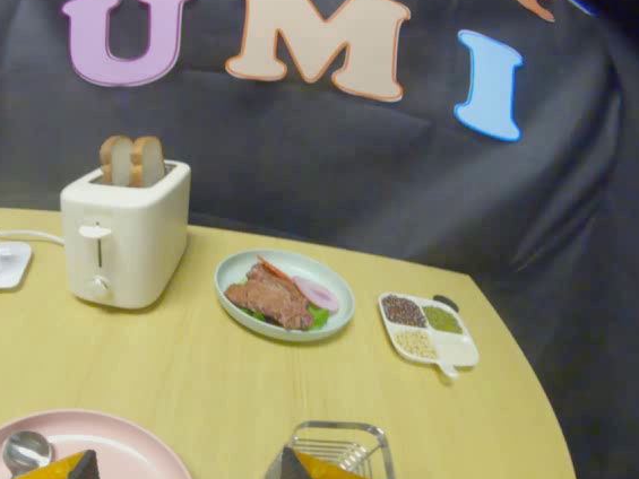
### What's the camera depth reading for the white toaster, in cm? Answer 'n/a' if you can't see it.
36.9

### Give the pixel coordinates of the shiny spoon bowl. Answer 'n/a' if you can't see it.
(26, 450)

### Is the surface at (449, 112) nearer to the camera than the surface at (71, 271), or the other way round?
surface at (71, 271)

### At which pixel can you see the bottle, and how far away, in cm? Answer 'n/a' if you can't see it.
n/a

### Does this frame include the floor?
No

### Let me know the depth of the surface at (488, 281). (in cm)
89.0

